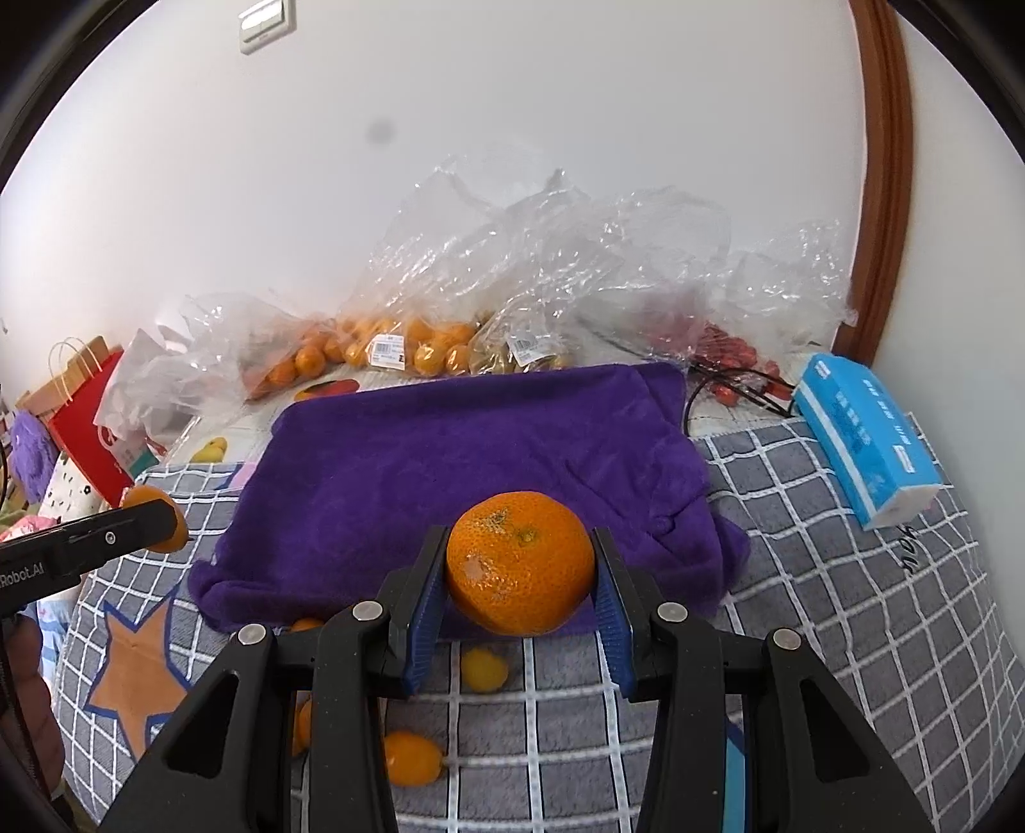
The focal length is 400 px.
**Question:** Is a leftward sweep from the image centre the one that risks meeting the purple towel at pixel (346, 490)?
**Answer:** Yes

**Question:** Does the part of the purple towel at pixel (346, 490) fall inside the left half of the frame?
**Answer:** Yes

